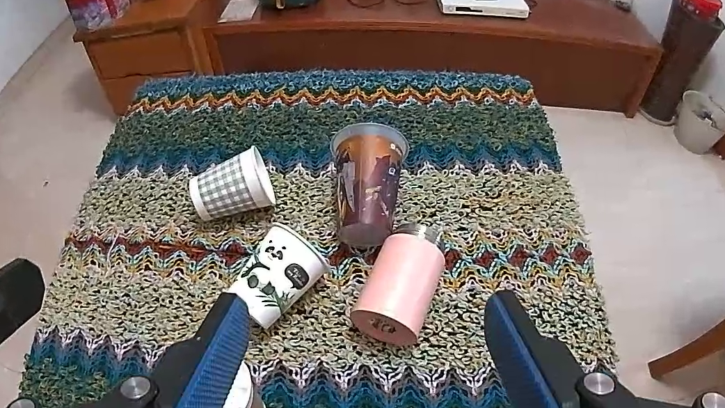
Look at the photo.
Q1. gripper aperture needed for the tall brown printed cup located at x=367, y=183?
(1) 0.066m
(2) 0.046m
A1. (1) 0.066m

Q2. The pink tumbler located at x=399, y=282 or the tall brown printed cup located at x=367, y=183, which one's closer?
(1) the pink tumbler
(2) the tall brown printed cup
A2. (1) the pink tumbler

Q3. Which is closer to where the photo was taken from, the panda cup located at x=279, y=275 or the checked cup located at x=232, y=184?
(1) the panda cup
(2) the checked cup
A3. (1) the panda cup

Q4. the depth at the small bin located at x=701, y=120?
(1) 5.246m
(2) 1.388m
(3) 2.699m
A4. (2) 1.388m

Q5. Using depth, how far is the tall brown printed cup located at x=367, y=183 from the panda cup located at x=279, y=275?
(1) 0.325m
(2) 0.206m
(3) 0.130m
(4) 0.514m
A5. (3) 0.130m

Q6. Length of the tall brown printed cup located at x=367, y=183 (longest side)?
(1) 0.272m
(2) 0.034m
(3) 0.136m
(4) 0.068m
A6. (3) 0.136m

